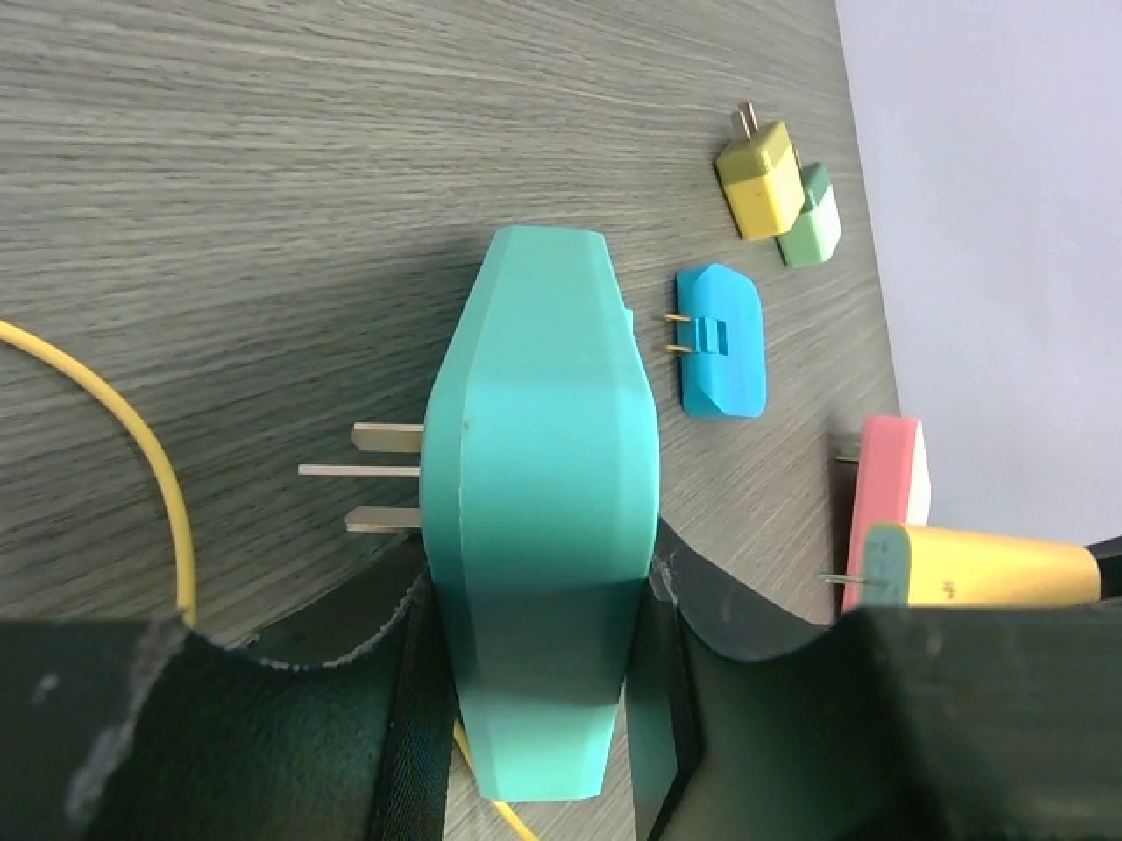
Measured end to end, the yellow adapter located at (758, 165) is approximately 0.06 m.
